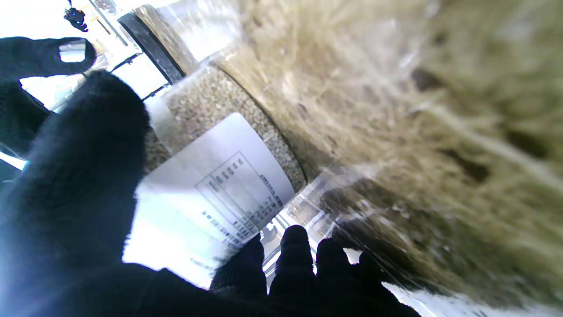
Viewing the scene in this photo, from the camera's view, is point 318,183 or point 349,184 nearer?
point 349,184

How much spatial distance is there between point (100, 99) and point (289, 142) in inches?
2.37

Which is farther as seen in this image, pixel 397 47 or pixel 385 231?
pixel 385 231

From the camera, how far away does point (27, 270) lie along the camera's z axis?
0.149ft

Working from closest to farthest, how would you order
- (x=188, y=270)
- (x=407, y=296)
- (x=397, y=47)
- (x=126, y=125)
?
(x=397, y=47)
(x=126, y=125)
(x=188, y=270)
(x=407, y=296)

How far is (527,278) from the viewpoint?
43mm

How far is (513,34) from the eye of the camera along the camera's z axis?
0.024m

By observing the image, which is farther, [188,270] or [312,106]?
[188,270]

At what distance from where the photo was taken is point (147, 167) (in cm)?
7.4

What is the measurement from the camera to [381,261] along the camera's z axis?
105mm

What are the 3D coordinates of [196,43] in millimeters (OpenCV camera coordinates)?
(-36, -49, 98)

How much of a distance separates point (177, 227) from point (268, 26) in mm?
65

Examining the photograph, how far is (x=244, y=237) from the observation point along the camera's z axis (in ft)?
0.304

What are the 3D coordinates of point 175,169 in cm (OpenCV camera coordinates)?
(-3.5, 0.2, 7.6)

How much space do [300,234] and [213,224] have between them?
53mm

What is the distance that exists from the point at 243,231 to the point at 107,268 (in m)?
0.046

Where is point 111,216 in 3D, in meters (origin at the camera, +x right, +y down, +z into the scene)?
(-0.040, 0.012, 0.055)

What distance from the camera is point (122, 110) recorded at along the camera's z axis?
0.062 m

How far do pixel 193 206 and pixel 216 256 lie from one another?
24mm

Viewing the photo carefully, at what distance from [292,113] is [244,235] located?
5.0 cm

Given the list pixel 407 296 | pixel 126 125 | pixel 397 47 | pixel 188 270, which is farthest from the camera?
pixel 407 296

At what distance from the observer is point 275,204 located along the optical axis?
0.313 feet

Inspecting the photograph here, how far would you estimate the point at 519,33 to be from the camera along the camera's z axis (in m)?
0.023
